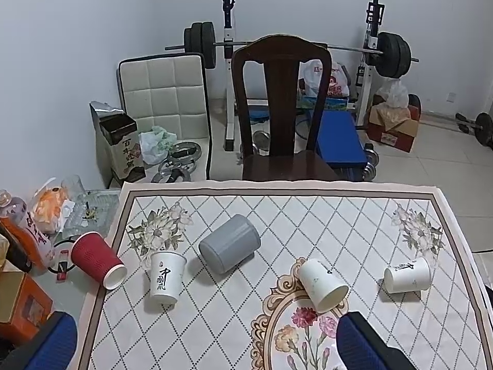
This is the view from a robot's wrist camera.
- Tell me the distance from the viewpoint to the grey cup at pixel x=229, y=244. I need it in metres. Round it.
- 0.61 metres
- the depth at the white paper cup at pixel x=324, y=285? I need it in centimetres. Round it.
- 54 centimetres
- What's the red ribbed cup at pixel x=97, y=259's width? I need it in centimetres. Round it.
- 8 centimetres
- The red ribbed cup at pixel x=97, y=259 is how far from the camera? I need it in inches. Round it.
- 25 inches
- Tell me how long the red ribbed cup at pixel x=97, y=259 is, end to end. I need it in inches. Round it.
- 5 inches
